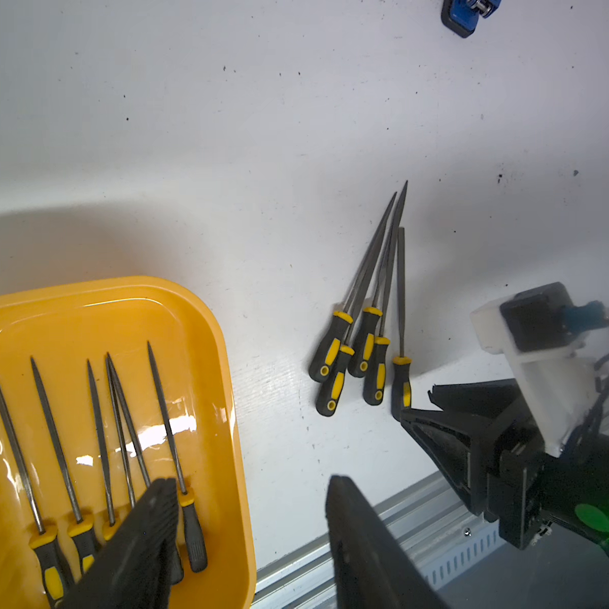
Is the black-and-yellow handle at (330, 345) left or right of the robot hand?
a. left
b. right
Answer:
b.
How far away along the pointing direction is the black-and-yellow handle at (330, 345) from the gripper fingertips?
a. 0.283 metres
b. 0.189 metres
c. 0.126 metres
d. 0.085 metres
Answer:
b.
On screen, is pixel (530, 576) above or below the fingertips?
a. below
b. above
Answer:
a.
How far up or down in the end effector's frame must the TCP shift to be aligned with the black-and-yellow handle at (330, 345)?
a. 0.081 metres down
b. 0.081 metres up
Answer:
a.
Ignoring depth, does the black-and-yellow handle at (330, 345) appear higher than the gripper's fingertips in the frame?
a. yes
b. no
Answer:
a.
